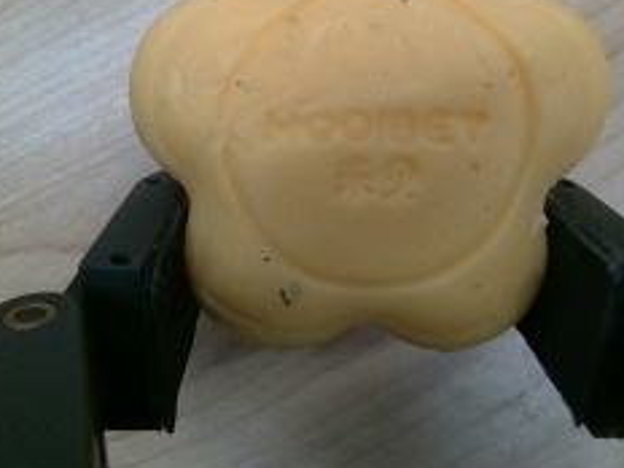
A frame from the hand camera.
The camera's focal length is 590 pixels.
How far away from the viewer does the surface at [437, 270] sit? about 6.9cm
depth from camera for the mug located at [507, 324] I can't answer that: there isn't a mug in the photo.
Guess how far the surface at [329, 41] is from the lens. about 6.0cm
